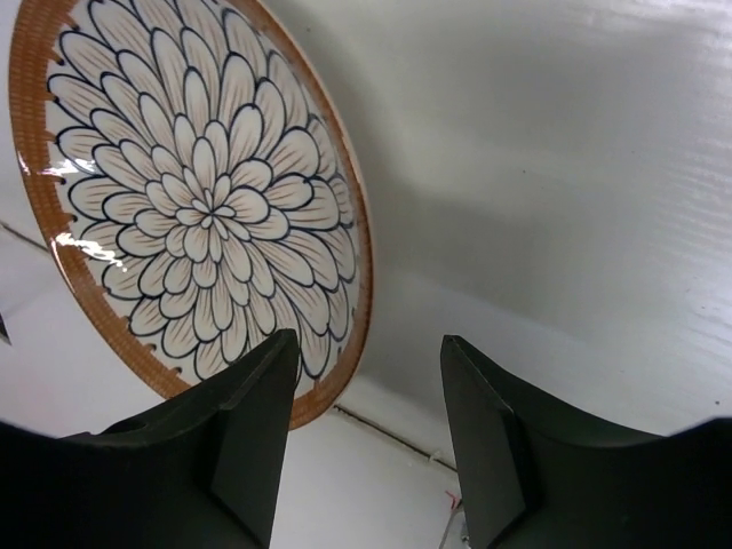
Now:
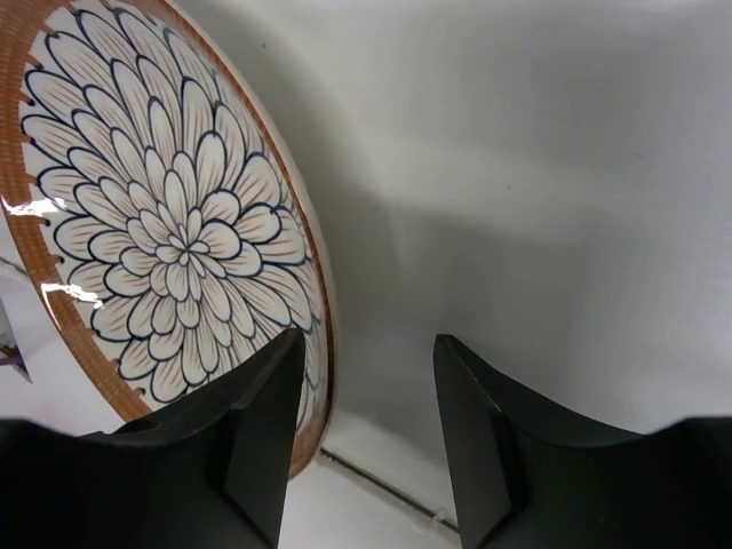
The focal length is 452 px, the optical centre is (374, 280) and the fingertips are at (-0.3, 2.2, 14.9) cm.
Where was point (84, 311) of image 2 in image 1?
[95, 269]
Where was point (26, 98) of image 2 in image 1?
[57, 58]
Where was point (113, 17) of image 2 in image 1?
out of view
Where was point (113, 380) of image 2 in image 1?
[124, 336]
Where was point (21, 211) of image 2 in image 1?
[38, 168]
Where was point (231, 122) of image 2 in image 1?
[274, 97]
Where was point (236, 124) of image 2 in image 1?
[279, 98]
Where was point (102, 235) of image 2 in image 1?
[117, 195]
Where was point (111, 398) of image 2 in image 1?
[122, 353]
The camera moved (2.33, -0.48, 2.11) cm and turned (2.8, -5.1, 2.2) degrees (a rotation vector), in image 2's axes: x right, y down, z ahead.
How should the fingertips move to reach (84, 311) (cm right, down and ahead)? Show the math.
Match in image 1: (95, 269)
Lens distortion: small
Without the rotation = (95, 269) rotated by (-2.8, 5.1, -2.2) degrees = (148, 301)
Shift in x = 148 - 84 = 64 px
Pixels from centre = 148 - 374 = -226 px
Depth = (focal length × move right - pixels from centre × move ahead) / shift = (452 × 2.33 - (-226) × 2.11) / 64 = (1053.16 - (-476.86)) / 64 = 1530.02 / 64 = 23.9 cm
Right of the camera ≈ -15.6 cm
Down from the camera ≈ 1.7 cm
Offset = (right, down, depth) - fingertips = (-15.6, 1.7, 23.9) - (-0.3, 2.2, 14.9) = (-15.3, -0.5, 9.0) cm
Would closing now pinch that exact spot? no
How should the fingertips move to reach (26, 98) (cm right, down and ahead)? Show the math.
Match in image 1: (57, 58)
Lens distortion: small
Without the rotation = (57, 58) rotated by (-2.8, 5.1, -2.2) degrees = (112, 107)
Shift in x = 112 - 26 = 86 px
Pixels from centre = 112 - 374 = -262 px
Depth = (focal length × move right - pixels from centre × move ahead) / shift = (452 × 2.33 - (-262) × 2.11) / 86 = (1053.16 - (-552.82)) / 86 = 1605.98 / 86 = 18.7 cm
Right of the camera ≈ -14.6 cm
Down from the camera ≈ -7.6 cm
Offset = (right, down, depth) - fingertips = (-14.6, -7.6, 18.7) - (-0.3, 2.2, 14.9) = (-14.3, -9.8, 3.8) cm
Would closing now pinch that exact spot? no
